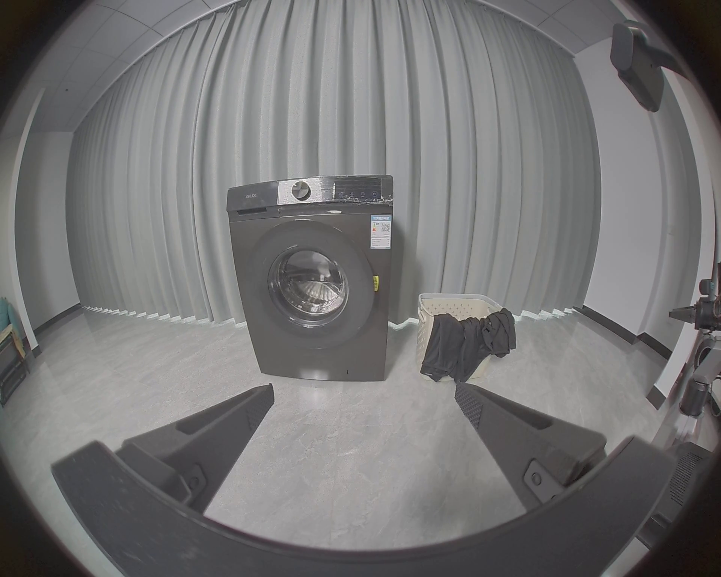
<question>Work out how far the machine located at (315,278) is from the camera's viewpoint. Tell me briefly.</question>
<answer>0.748 m from the camera.</answer>
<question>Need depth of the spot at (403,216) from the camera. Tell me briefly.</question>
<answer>I'd say 1.086 m.</answer>
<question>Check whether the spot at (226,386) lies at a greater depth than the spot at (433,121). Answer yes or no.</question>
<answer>No</answer>
